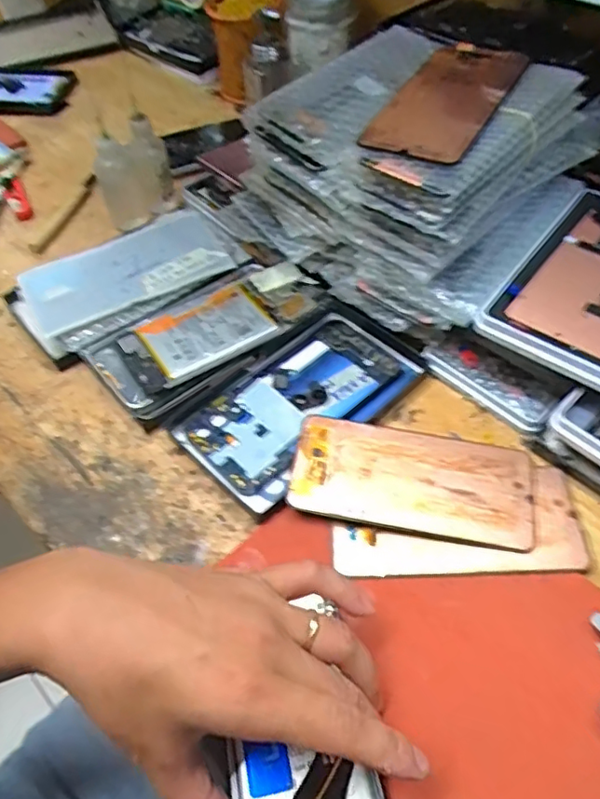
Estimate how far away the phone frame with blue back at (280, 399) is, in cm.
43.4
